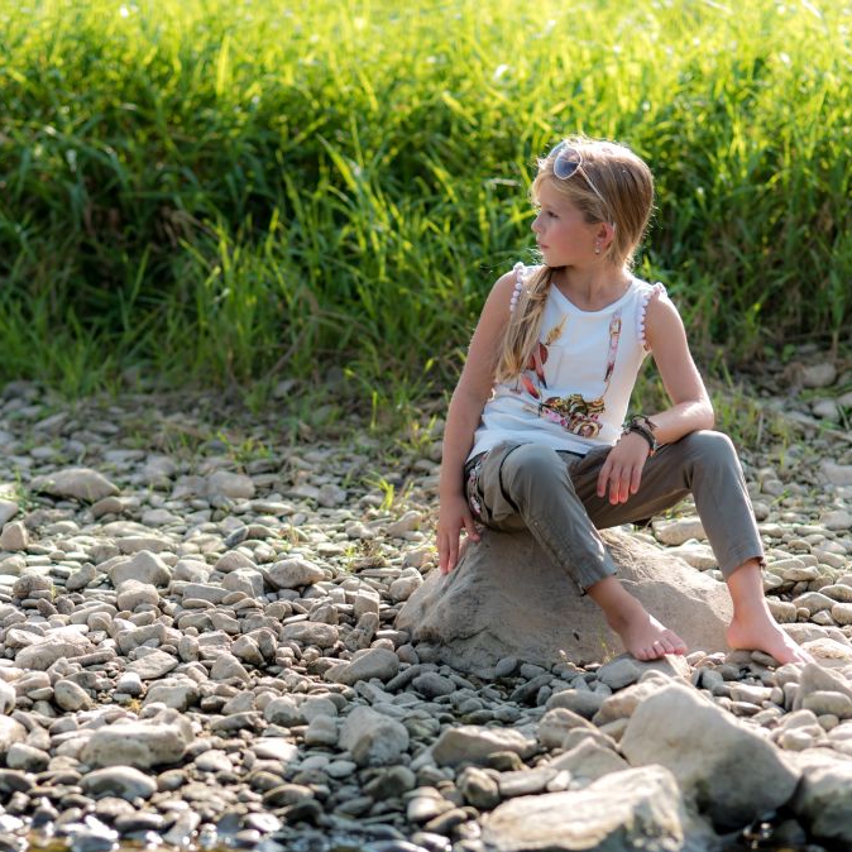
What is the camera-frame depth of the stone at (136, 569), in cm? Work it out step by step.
Edges: (108, 570), (171, 572)
True size across the view ≈ 15.9 cm
Apparent size = √((171 − 108)² + (572 − 570)²) = 63 px
Focal length ≈ 3630 px
Depth = focal length × true size / apparent size = 3630 × 15.9 / 63 = 916.1 cm
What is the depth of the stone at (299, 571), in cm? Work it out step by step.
Edges: (268, 584), (319, 567)
True size across the view ≈ 13.8 cm
Apparent size = √((319 − 268)² + (584 − 567)²) = 54 px
Depth = focal length × true size / apparent size = 3630 × 13.8 / 54 = 927.7 cm
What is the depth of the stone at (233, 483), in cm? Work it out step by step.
Edges: (205, 485), (254, 485)
True size across the view ≈ 14.8 cm
Apparent size = 254 − 205 = 49 px
Depth = focal length × true size / apparent size = 3630 × 14.8 / 49 = 1096.4 cm
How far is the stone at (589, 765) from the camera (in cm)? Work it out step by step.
Edges: (565, 787), (617, 752)
True size across the view ≈ 11.6 cm
Apparent size = √((617 − 565)² + (787 − 752)²) = 63 px
Depth = focal length × true size / apparent size = 3630 × 11.6 / 63 = 668.4 cm
